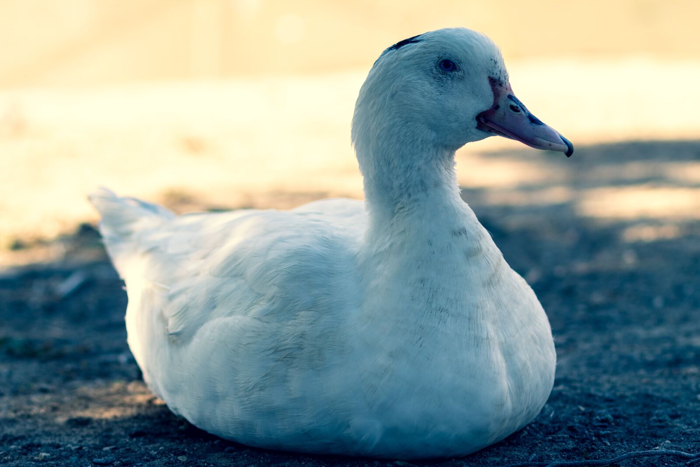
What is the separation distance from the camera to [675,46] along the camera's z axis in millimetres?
17266

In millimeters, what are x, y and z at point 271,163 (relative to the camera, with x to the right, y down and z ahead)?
(-967, -857, 9648)

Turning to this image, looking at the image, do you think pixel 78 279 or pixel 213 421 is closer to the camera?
pixel 213 421

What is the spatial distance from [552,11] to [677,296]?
1303cm

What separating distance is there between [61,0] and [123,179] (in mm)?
6168

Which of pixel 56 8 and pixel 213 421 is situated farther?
pixel 56 8

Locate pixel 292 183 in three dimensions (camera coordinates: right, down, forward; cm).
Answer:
(-65, -56, 873)

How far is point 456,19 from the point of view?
15984 mm

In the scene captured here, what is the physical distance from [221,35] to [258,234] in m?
11.7

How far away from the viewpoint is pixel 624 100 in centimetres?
1239

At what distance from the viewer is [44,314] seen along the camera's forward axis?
5.40 meters

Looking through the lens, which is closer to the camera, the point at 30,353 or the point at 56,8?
the point at 30,353

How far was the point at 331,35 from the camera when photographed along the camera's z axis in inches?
600

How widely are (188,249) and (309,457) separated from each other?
48.4 inches

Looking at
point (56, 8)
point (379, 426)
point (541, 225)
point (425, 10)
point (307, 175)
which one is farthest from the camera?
point (425, 10)

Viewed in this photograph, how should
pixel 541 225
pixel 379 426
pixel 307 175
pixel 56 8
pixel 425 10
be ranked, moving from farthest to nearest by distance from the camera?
pixel 425 10, pixel 56 8, pixel 307 175, pixel 541 225, pixel 379 426

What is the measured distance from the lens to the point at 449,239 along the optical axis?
2.82 m

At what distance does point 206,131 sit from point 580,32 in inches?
391

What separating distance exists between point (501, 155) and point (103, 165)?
4.90 metres

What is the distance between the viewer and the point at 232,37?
14375 mm

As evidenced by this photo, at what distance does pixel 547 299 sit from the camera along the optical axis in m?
5.40

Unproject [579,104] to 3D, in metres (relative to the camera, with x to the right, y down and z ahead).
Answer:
(3.58, -2.02, 12.23)

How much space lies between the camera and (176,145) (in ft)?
32.5
